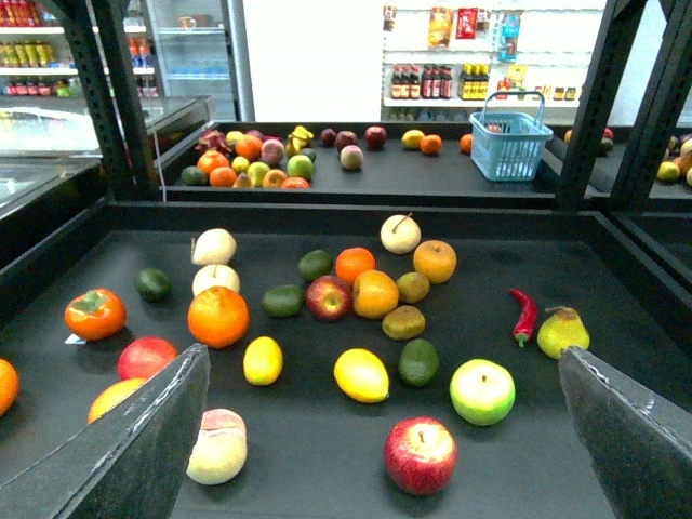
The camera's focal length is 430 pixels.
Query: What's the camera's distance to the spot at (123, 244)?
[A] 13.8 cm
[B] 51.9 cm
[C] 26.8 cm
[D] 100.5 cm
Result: D
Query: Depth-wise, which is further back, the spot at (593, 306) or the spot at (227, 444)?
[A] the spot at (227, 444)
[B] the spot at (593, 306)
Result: B
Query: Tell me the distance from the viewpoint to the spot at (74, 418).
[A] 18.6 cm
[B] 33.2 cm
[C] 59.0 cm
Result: C
